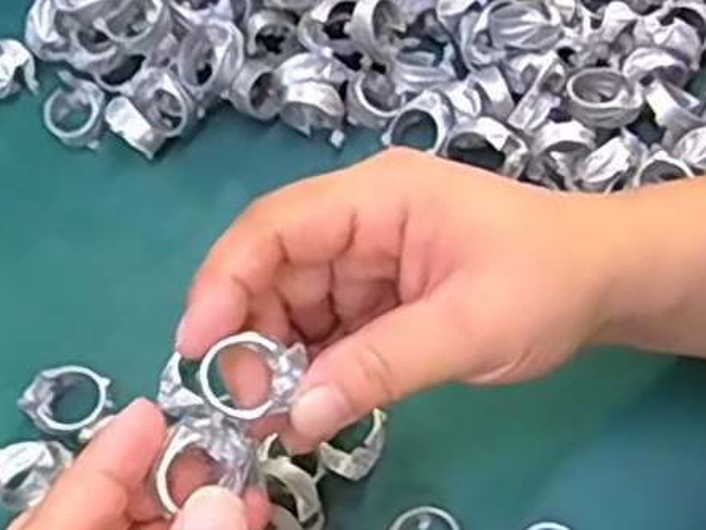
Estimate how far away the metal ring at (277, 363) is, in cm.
26.0
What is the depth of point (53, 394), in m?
0.355
